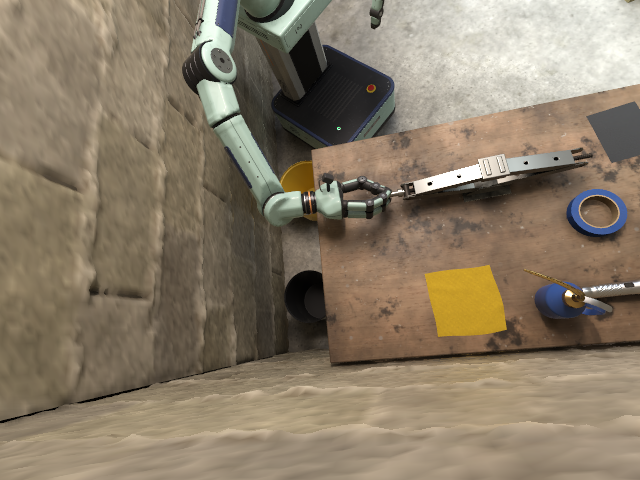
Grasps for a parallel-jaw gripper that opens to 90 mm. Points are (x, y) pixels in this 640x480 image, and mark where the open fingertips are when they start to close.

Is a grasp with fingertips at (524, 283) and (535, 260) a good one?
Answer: No

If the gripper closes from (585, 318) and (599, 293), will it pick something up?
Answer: Yes

